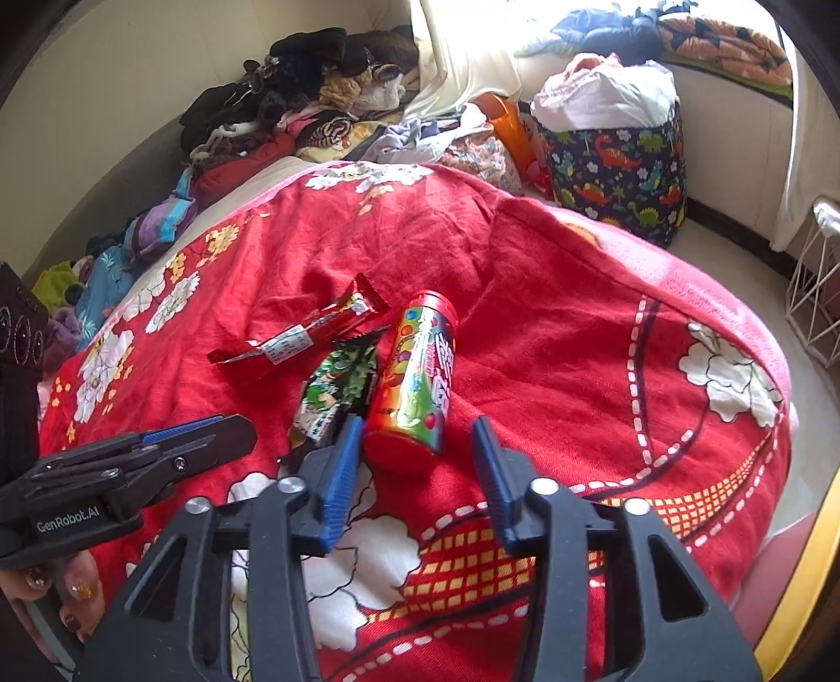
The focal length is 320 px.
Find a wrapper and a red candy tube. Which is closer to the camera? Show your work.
Wrapper: pixel (298, 336), depth ≈ 17.2 cm
Red candy tube: pixel (414, 378), depth ≈ 12.7 cm
Compare the depths: 12.7 < 17.2
Closer: red candy tube
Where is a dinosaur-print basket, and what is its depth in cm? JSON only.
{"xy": [615, 168], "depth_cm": 70.0}
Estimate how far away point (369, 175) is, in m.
0.40
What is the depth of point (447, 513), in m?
0.11
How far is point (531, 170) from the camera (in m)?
1.25
